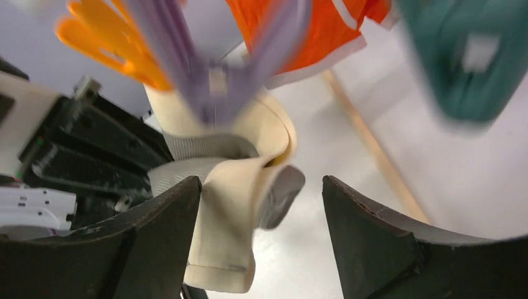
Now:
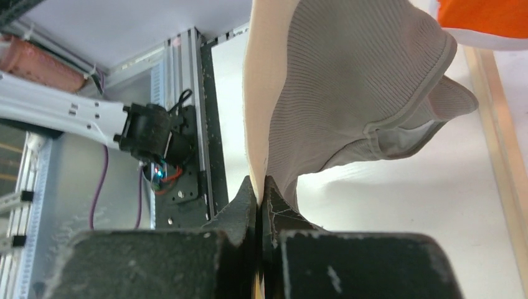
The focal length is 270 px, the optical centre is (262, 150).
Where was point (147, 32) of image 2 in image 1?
hidden
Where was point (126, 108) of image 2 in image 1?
[71, 191]
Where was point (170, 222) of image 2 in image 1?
hidden
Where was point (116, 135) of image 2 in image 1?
[68, 215]
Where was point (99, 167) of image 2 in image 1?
hidden
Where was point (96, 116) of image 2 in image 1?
[46, 202]
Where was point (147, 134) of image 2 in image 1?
[96, 207]
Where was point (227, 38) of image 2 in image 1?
[151, 115]
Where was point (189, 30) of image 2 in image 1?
hidden
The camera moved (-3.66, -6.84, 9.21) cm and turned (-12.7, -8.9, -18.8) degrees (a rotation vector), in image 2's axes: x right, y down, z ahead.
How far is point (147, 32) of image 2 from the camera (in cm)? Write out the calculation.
In image 1: hidden, so can't triangulate
Depth by eye: about 63.5 cm
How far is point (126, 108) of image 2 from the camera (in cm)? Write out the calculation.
In image 1: (71, 191)
Lens distortion: small
Without the rotation = (71, 191) rotated by (12.7, 8.9, 18.8) degrees = (132, 78)
Disparity in y = 78 - 108 = -30 px
Pixels from centre = 78 - 150 = -72 px
Depth = (focal length * move down - pixels from centre * move ahead) / disparity = (270 * (-6.84) - (-72) * 9.21) / (-30) = (-1846.8 - (-663.12)) / (-30) = -1183.68 / (-30) = 39.5 cm
